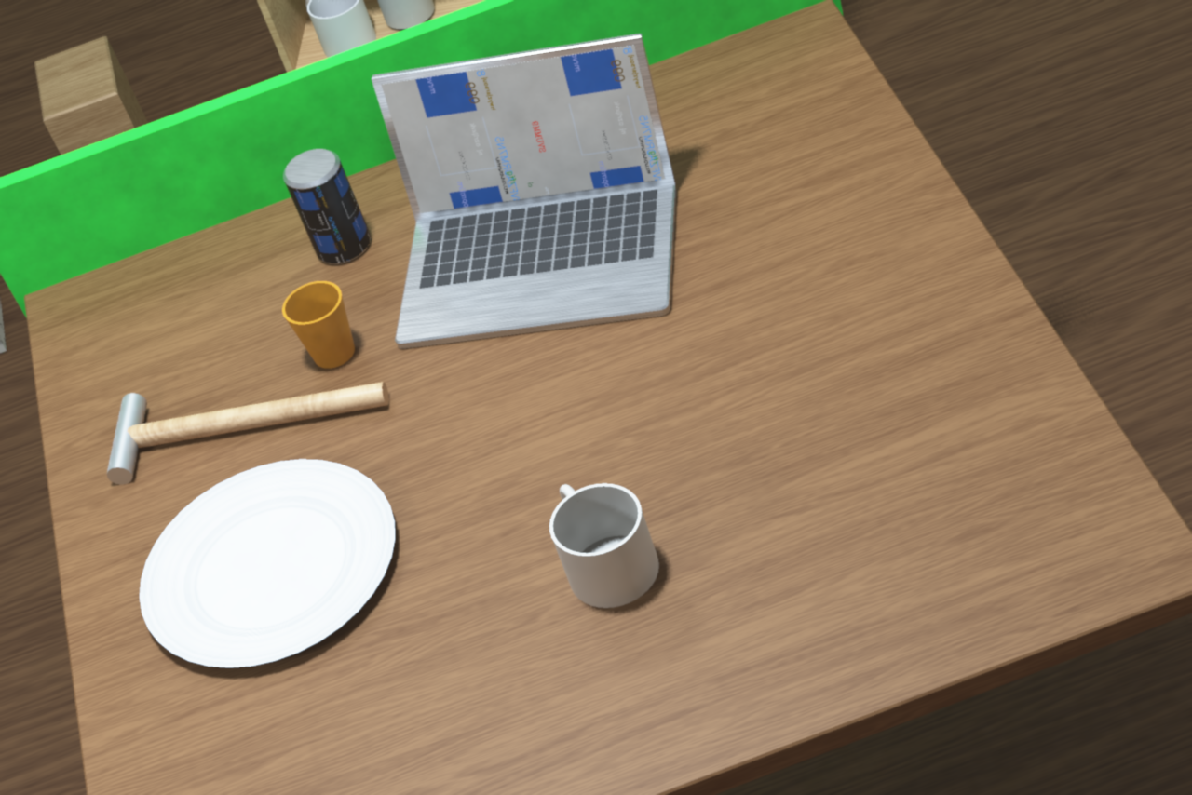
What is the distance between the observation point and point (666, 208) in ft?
7.883

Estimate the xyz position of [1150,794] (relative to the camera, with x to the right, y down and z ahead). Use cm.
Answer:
(70.7, 50.7, 279.1)

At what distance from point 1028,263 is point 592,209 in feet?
4.221

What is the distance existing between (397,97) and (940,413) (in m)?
0.710

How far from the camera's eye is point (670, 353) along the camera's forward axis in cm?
226.0

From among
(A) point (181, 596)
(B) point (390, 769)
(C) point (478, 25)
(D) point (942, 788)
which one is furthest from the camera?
(D) point (942, 788)

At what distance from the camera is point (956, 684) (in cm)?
189.4

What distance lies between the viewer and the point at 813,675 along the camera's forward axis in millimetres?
1933

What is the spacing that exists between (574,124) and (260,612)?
2.124ft

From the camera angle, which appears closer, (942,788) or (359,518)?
(359,518)

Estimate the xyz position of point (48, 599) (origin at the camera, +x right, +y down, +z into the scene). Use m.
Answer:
(-0.875, 0.324, 3.500)

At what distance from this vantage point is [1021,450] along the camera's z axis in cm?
205.8

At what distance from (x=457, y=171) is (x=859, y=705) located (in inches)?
33.34

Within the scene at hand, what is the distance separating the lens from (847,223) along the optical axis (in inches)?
91.91

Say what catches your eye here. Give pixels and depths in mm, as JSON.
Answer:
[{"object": "laptop", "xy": [532, 191], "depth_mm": 2452}, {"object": "cup", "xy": [320, 322], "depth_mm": 2309}]

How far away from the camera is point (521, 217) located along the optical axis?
2.450 m

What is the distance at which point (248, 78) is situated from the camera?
173.16 inches

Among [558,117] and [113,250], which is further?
[113,250]
